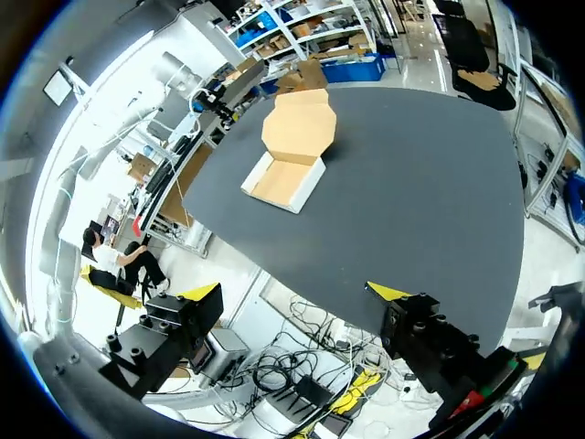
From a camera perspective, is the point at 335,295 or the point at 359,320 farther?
the point at 335,295

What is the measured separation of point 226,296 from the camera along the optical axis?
1.378 metres

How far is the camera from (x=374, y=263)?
312 mm

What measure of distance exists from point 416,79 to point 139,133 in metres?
2.761

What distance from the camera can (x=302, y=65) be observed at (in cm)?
196.4

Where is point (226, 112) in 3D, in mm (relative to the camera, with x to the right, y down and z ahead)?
(-259, -408, 614)

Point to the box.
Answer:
[286, 179]

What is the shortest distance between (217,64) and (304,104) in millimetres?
3630

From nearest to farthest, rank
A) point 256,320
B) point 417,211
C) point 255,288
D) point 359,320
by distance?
1. point 359,320
2. point 417,211
3. point 256,320
4. point 255,288

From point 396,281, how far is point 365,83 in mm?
2443

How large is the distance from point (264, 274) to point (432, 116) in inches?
49.37

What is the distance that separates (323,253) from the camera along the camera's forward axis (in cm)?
36.9

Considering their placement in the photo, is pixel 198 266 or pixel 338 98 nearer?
pixel 338 98

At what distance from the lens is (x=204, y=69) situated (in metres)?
2.434

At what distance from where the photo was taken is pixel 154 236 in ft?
4.082

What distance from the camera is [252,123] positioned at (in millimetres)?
812

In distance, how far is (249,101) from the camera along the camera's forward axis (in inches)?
104.42

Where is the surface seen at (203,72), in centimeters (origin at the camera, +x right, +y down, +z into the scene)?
(-166.8, -269.1, 245.5)
